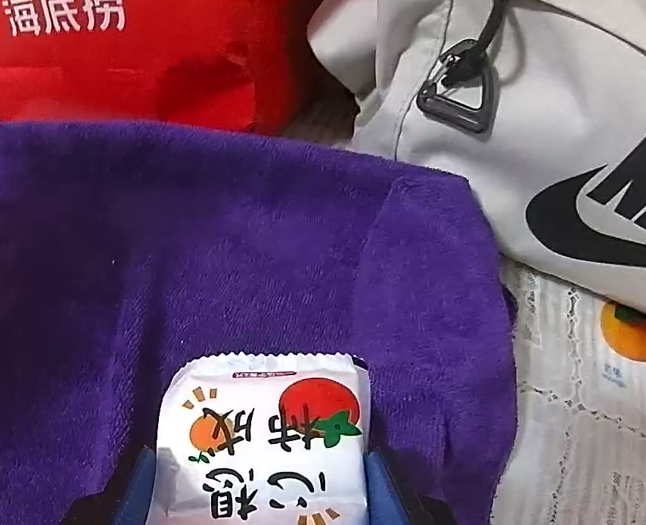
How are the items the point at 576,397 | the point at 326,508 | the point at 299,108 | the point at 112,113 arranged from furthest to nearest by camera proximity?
the point at 299,108 > the point at 112,113 > the point at 576,397 > the point at 326,508

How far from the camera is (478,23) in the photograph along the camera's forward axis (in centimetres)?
16.8

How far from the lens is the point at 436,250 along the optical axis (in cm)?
16.6

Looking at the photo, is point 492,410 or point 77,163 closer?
point 492,410

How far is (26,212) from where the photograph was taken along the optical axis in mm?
211

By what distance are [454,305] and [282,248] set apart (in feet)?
0.264

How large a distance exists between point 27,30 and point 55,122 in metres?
0.071

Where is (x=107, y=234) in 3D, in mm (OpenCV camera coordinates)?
(-100, -16, 203)

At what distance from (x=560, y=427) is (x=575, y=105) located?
12.9 centimetres

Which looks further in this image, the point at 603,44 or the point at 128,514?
the point at 603,44

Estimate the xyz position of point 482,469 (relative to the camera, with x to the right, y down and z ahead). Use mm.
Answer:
(54, 64, 134)

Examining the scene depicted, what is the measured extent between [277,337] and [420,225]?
0.068m

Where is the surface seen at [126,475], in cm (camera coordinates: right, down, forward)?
(-4.2, 4.5, 8.6)

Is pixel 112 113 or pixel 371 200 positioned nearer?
pixel 371 200

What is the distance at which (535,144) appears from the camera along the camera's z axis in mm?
174

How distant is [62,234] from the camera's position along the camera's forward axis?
0.665ft

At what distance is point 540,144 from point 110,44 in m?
0.211

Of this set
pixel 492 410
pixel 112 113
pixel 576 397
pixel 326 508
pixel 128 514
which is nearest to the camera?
pixel 128 514

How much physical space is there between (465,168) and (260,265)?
0.098 m

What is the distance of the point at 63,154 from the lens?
0.708 feet

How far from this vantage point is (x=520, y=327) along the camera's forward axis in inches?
7.89

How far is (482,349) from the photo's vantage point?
0.472 ft

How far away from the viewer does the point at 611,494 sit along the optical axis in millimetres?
150
